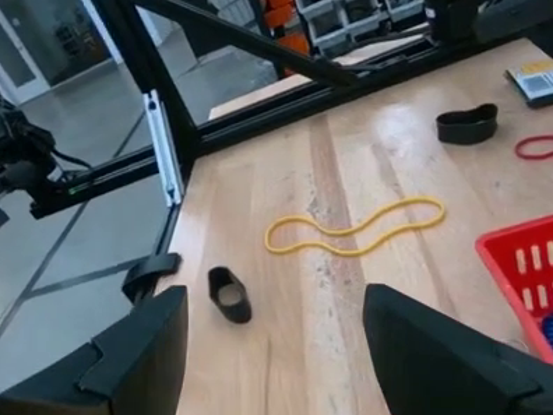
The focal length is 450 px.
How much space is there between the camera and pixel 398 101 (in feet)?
1.753

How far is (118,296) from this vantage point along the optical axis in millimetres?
1928

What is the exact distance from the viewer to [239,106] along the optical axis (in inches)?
27.32

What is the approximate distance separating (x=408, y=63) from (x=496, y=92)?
12.5cm

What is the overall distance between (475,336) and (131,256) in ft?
7.350

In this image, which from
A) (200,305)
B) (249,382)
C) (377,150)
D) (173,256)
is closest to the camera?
(249,382)

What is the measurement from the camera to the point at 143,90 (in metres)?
0.562

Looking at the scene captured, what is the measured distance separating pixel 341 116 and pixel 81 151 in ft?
10.787

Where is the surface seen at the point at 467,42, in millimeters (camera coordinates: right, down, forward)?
(217, -189, 551)

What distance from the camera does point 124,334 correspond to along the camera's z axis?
74mm

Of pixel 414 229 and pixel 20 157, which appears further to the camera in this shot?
pixel 20 157

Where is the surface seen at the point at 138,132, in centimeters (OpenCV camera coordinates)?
(-105.5, -57.2, 337.6)

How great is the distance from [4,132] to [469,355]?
2.181 ft

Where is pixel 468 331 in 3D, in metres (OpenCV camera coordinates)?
(0.033, 0.022, 0.081)

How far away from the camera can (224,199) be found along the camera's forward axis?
502 millimetres

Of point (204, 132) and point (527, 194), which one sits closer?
point (527, 194)

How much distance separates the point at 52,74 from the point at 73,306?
148.85 inches

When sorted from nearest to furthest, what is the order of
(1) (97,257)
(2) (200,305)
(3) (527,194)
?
(3) (527,194)
(2) (200,305)
(1) (97,257)

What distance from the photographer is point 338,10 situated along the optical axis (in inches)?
80.57

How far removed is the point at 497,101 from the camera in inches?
17.84

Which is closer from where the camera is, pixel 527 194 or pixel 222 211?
pixel 527 194

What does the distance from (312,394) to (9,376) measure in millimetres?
1950

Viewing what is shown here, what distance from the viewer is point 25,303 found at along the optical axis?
2191 mm
